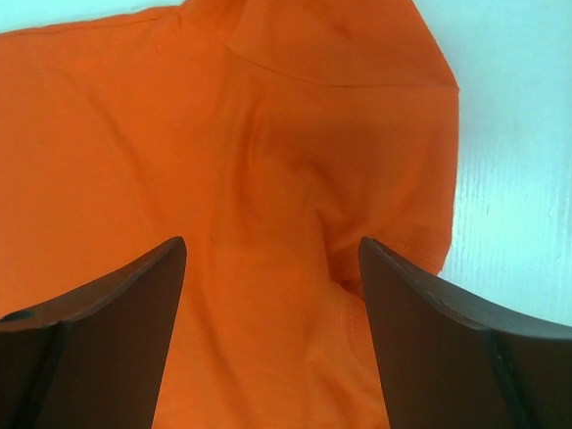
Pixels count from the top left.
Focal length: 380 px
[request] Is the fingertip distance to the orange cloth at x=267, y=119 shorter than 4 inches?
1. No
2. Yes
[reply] 1
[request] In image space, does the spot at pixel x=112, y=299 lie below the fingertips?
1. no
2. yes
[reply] 2
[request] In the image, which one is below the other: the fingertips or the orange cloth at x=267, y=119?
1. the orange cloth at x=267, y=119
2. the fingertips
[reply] 2
